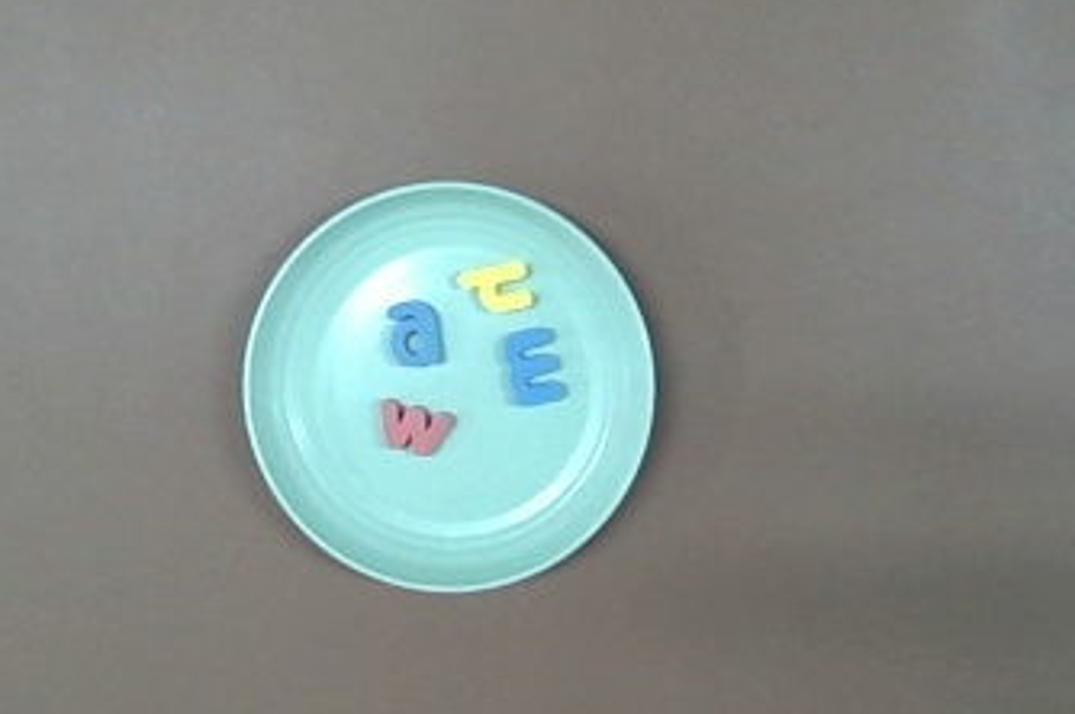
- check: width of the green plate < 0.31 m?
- Yes
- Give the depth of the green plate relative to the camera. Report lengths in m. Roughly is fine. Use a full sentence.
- The distance from the camera to the green plate comes out to 0.62 m.
